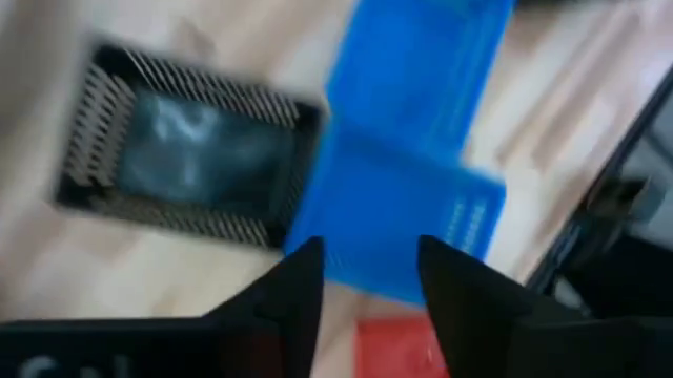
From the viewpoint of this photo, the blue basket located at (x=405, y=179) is 30 cm away.
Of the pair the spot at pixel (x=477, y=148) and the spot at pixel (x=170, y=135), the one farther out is the spot at pixel (x=477, y=148).
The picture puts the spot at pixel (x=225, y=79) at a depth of 25 cm.
